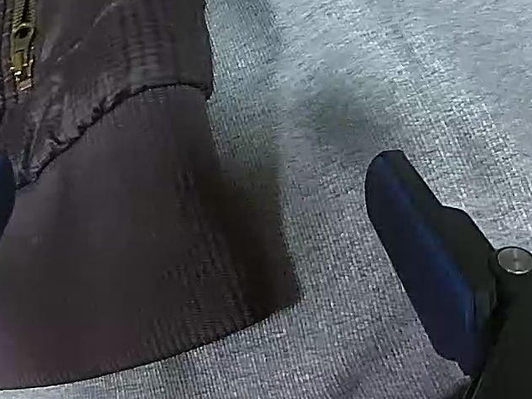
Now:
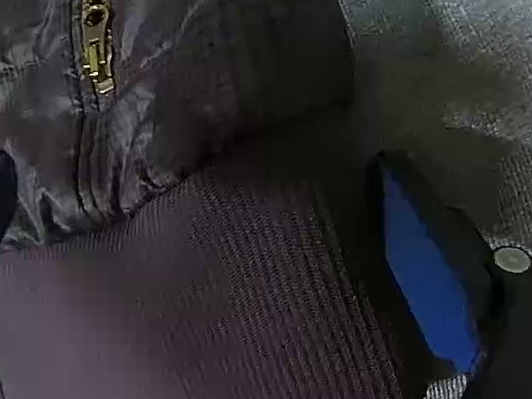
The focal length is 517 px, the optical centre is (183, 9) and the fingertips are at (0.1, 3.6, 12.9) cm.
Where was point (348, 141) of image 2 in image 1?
[204, 115]
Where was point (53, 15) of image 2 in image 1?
out of view
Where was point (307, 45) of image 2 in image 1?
[179, 41]
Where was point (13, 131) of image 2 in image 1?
out of view
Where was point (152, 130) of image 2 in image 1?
[60, 104]
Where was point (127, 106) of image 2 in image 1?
[42, 91]
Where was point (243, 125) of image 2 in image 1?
[128, 96]
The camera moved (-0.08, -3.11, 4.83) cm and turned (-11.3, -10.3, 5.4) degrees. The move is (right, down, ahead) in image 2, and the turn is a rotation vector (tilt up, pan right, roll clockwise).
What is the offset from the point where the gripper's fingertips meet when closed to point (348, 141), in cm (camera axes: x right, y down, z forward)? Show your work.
In image 1: (204, 115)
Lens distortion: noticeable, but triangulation still works here
With the camera's turn undone = (204, 115) rotated by (11.3, 10.3, -5.4) degrees = (303, 6)
Disparity in y = 6 - 141 = -135 px
Pixels from centre = 6 - 9 = -3 px
Depth = (focal length · move down - pixels from centre · move ahead) / disparity = (517 · (-3.11) - (-3) · 4.83) / (-135) = (-1607.87 - (-14.49)) / (-135) = -1593.38 / (-135) = 11.8 cm
Right of the camera ≈ 4.0 cm
Down from the camera ≈ 3.2 cm
Offset = (right, down, depth) - fingertips = (4.0, 3.2, 11.8) - (0.1, 3.6, 12.9) = (3.9, -0.4, -1.1) cm
Between the fingers? maybe
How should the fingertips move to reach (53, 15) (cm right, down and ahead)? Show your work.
In image 1: out of view, so can't triangulate
Depth ≈ 18.4 cm
Right of the camera = (x - centre x) · depth / focal length = (53 - 183) · 18.4 / 517 = -4.6 cm
Down from the camera = (y - centre y) · depth / focal length = (15 - 9) · 18.4 / 517 = 0.2 cm
Offset = (right, down, depth) - fingertips = (-4.6, 0.2, 18.4) - (0.1, 3.6, 12.9) = (-4.7, -3.4, 5.5) cm
Between the fingers? no
